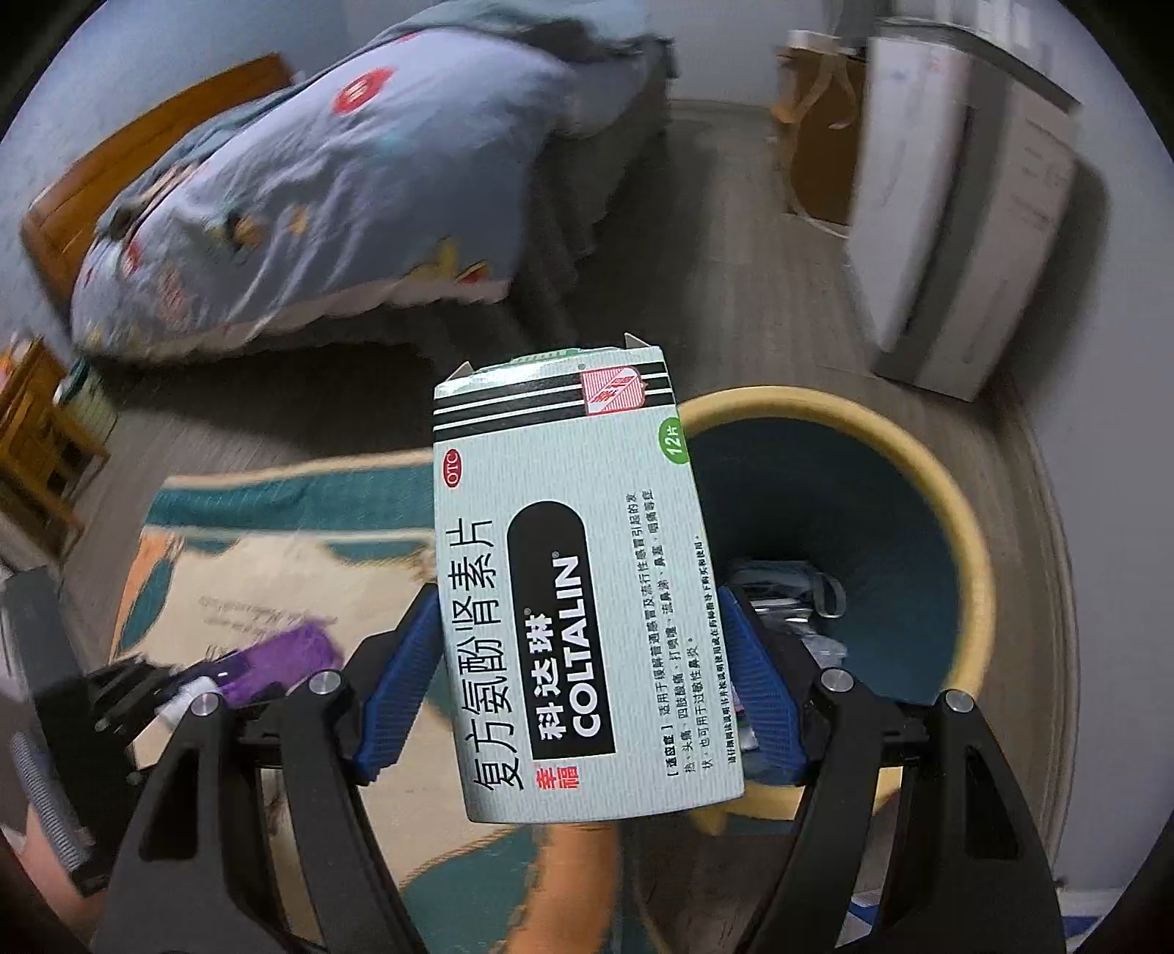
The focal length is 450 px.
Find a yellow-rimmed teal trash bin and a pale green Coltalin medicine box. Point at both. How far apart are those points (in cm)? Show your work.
Yellow-rimmed teal trash bin: pixel (797, 472), depth ≈ 30.6 cm
Pale green Coltalin medicine box: pixel (585, 650), depth ≈ 9.8 cm
Offset across the image ≈ 16.4 cm
Depth offset = 30.6 - 9.8 = 20.8 cm
Straight-line distance = √(offset across the image² + depth offset²) = √(16.4² + 20.8²) = 26.5 cm
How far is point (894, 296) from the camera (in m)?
0.520
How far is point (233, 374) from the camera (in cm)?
85.9
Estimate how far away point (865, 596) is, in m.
0.316
